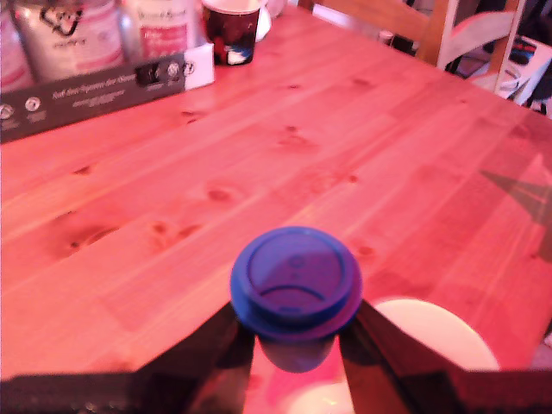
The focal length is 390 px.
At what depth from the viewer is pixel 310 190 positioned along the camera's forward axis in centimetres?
41.1

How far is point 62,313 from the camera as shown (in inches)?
11.27

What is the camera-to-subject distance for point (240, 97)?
522 millimetres

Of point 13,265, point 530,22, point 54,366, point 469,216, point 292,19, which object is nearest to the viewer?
point 54,366

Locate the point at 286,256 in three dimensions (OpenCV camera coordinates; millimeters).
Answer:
(2, 13, 107)

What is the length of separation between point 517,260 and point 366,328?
34.6 cm

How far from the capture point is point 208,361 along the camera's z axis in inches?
3.21

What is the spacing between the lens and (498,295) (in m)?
0.341

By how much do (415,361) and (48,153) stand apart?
429mm

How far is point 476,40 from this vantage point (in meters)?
0.750

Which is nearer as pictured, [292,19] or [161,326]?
[161,326]

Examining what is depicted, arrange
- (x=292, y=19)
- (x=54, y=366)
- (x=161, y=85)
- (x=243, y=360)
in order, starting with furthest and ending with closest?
(x=292, y=19) → (x=161, y=85) → (x=54, y=366) → (x=243, y=360)

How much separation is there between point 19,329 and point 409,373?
293 mm

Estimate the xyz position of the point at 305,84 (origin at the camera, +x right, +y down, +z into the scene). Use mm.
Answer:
(39, -183, 567)

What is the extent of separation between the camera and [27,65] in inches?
15.50

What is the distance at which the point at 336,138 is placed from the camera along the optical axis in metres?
0.483

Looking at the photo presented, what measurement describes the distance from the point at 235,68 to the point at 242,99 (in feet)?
0.281

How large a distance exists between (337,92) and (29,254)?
1.410ft

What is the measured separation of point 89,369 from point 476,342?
0.243 meters

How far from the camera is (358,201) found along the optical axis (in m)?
0.407

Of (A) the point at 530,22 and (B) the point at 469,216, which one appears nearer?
(B) the point at 469,216

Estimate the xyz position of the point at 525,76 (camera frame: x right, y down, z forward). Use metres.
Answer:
(0.920, -0.501, 1.454)

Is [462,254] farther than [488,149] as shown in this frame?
No
